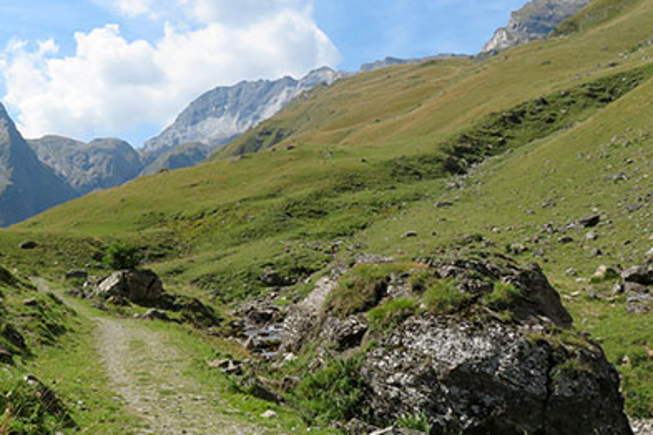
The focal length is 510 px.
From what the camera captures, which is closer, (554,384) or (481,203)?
(554,384)

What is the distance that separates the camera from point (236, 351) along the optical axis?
105 ft

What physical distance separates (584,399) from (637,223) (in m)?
35.2

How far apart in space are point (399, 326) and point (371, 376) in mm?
2034

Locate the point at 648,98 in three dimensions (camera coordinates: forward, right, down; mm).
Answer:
(75035, 44557, -16407)

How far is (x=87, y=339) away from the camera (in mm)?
28410

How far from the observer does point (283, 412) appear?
17120 mm

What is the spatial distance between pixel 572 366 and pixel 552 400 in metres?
1.38

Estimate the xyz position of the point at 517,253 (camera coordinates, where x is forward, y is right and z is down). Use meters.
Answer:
(47.28, 17.10, 3.31)

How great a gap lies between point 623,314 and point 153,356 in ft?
91.1

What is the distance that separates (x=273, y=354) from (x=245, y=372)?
6804 mm

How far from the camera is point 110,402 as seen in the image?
661 inches

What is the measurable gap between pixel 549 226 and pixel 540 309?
33.5 m

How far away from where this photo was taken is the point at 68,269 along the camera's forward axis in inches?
2740

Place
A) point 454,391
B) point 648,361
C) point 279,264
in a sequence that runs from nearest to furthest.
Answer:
point 454,391, point 648,361, point 279,264

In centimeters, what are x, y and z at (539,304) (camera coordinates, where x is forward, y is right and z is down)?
(2298, 926, 388)

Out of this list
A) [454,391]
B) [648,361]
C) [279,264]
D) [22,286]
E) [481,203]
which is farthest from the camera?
[481,203]

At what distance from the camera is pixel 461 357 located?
651 inches

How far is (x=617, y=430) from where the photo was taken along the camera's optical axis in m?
16.6

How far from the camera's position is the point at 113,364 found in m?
23.2

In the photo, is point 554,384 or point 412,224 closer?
point 554,384

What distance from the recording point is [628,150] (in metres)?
64.7

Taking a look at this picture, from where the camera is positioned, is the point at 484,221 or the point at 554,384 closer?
the point at 554,384
